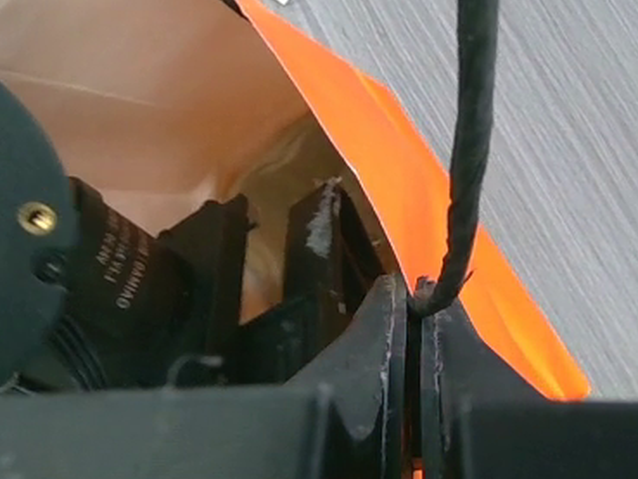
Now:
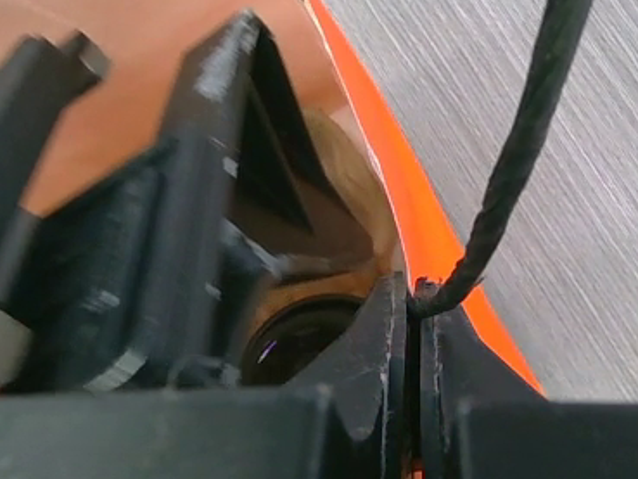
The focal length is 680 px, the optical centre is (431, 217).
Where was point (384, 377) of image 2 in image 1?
on the gripper
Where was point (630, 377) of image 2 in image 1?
hidden
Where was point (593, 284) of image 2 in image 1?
[565, 326]
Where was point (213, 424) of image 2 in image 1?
on the gripper
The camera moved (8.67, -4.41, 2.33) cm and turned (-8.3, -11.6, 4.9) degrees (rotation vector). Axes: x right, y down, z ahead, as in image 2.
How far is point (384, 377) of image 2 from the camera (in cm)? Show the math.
Same point in image 1: it moves with the camera, so can't triangulate
Estimated depth ~ 9.1 cm
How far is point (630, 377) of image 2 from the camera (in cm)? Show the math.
Same point in image 1: hidden, so can't triangulate
Estimated depth ~ 40.6 cm
